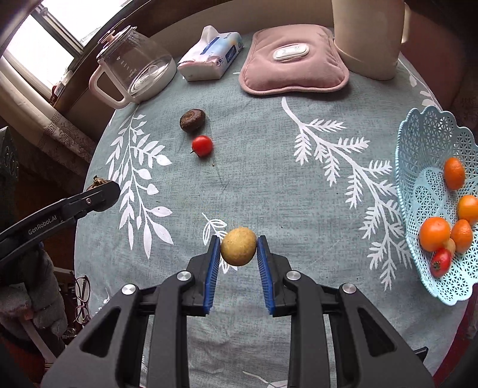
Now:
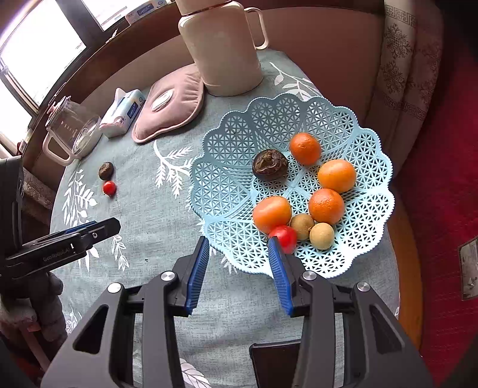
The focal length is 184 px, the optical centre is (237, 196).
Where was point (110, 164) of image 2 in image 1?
[202, 112]
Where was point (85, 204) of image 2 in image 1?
[147, 160]
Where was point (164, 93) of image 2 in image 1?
[293, 45]
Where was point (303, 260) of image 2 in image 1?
[446, 282]
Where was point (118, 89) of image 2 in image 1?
[209, 27]
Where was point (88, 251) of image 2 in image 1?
[148, 231]
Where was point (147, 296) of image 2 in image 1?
on the gripper
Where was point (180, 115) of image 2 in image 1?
[326, 78]
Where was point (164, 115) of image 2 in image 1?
[303, 70]
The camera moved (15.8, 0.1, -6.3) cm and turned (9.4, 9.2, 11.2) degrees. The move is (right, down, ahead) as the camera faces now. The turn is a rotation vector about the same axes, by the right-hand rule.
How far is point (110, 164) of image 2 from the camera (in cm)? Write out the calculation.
Same point in image 1: (202, 112)
Lens distortion: too large to triangulate
Depth ≈ 32.3 cm
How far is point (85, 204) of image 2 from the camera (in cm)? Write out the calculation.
Same point in image 1: (147, 160)
Lens distortion: too large to triangulate
Depth ≈ 32.7 cm
